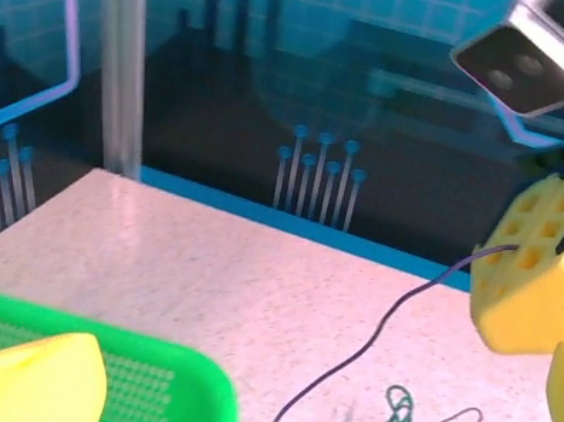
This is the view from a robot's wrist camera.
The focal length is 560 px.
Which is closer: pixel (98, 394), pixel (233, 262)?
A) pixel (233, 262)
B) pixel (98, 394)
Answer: B
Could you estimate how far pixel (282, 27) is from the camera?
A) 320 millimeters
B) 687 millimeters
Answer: B
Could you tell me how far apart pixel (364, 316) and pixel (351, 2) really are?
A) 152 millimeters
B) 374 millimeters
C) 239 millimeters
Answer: B
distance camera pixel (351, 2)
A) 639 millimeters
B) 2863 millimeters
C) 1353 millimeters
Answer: A
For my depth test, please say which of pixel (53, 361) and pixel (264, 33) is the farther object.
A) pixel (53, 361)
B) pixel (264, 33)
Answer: B
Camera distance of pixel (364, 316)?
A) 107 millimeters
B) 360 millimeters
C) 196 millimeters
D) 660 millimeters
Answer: D
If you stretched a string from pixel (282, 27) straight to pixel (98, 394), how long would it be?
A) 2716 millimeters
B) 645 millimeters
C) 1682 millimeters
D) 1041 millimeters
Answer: B
